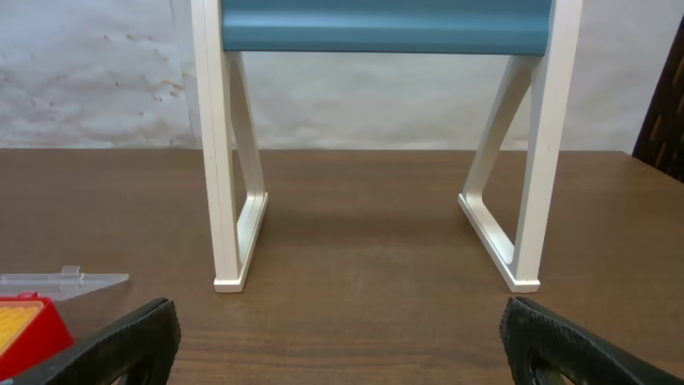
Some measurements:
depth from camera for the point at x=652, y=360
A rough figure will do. 11 in
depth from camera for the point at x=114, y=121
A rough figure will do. 24 in
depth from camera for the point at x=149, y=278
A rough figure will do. 14 in
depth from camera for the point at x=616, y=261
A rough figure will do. 15 in
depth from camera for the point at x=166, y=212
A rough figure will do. 18 in
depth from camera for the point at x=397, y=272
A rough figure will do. 14 in
